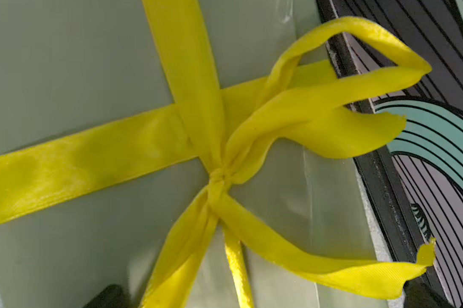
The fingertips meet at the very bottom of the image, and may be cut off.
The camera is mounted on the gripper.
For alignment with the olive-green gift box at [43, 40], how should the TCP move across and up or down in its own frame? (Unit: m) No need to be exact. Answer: left 0.07; up 0.07
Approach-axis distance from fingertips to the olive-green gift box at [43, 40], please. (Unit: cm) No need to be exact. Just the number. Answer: 3
